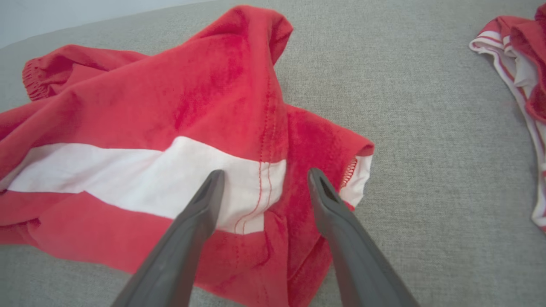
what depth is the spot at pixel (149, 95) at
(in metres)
Looks like 0.12 metres.
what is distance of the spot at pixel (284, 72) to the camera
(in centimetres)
It's roughly 18 centimetres from the lens.
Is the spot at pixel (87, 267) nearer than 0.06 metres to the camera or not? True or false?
False.
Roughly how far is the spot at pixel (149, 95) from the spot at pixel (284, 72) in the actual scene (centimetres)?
Estimated: 11 centimetres.
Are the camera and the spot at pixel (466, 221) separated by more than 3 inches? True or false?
True.
